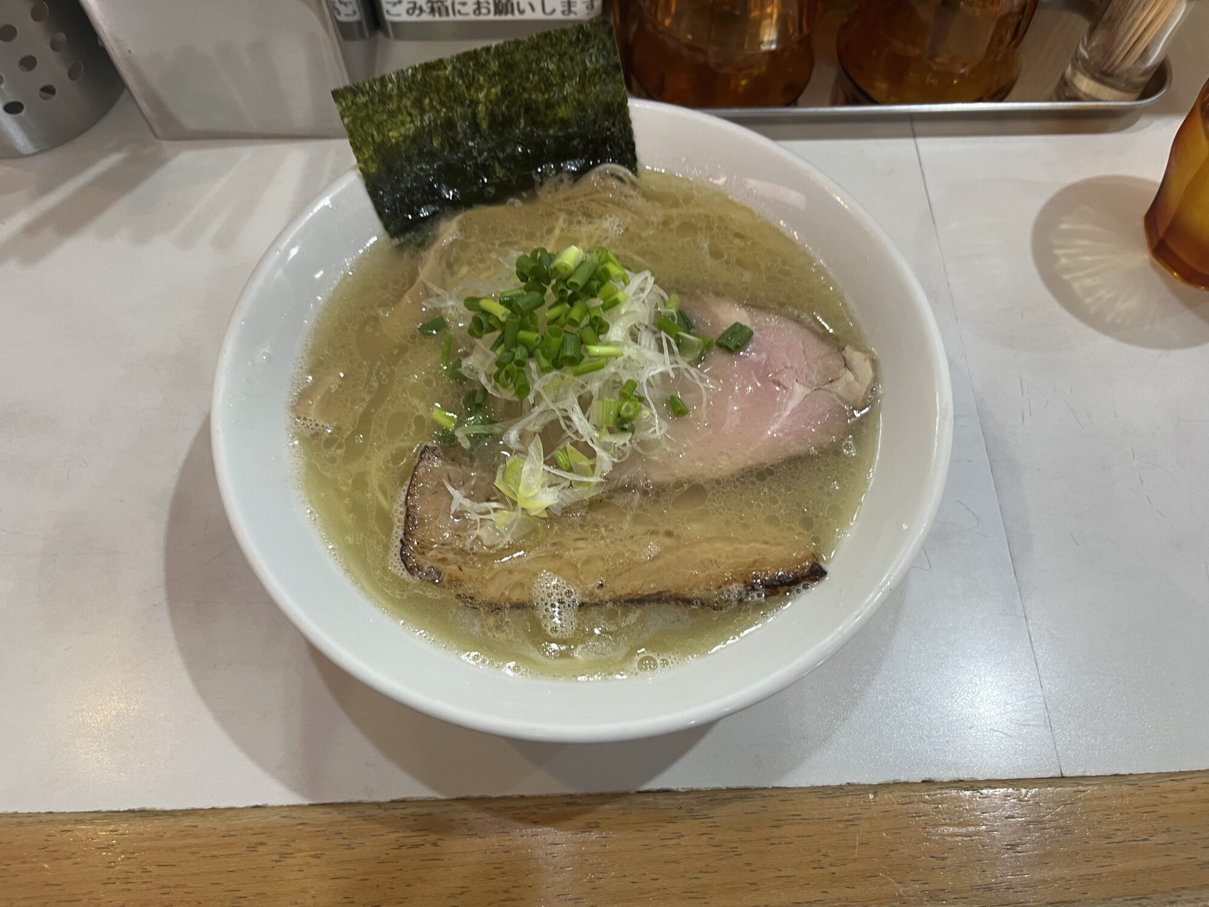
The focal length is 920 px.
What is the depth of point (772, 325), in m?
0.294
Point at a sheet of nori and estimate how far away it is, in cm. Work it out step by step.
Location: (488, 122)
Endpoints: (358, 161), (624, 83)
Span in pixels = sqrt((624 - 358)^2 + (161 - 83)^2) = 277 px
Real span ≈ 8.8 cm
Distance from the camera = focal length * real span / span in pixels = 920 * 8.8 / 277 = 29.2 cm
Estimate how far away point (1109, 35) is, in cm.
34.8
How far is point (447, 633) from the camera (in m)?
0.254
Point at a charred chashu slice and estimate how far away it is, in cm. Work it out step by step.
Location: (592, 548)
Endpoints: (404, 526), (824, 573)
Span in pixels = sqrt((824 - 404)^2 + (573 - 526)^2) = 423 px
Real span ≈ 12.3 cm
Distance from the camera = focal length * real span / span in pixels = 920 * 12.3 / 423 = 26.8 cm
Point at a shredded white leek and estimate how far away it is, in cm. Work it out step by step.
Location: (567, 410)
Endpoints: (473, 540), (661, 289)
Span in pixels = sqrt((661 - 473)^2 + (540 - 289)^2) = 314 px
Real span ≈ 9.3 cm
Distance from the camera = focal length * real span / span in pixels = 920 * 9.3 / 314 = 27.2 cm
